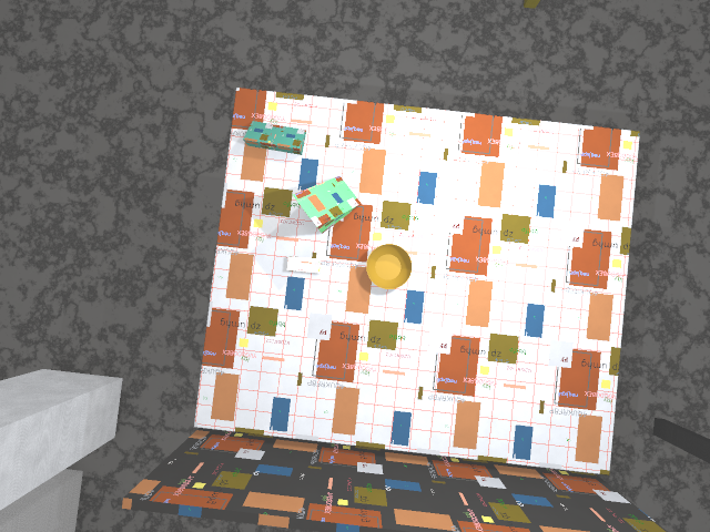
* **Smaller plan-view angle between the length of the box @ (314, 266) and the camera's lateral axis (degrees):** 5
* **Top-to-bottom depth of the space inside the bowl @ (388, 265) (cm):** 4.4
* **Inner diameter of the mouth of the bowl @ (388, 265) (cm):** 11.6
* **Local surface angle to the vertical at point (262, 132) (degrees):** 53
